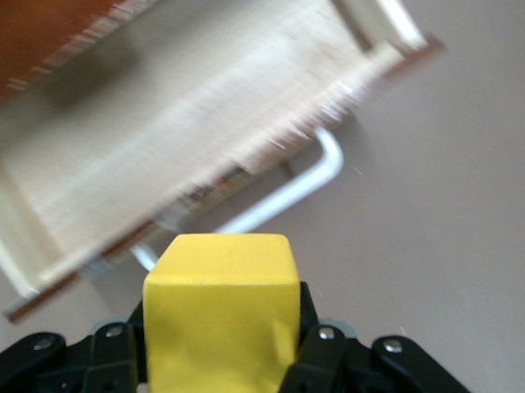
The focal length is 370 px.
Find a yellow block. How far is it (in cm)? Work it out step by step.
Location: (221, 293)
Edge pixels: (144, 313), (298, 313)
Size in pixels = 298 - 144 = 154 px
Physical size ≈ 5.2 cm
Distance = focal length · physical size / size in pixels = 370 · 5.2 / 154 = 12.5 cm
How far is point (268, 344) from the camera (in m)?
0.124
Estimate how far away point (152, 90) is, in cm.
29.2
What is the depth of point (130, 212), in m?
0.299
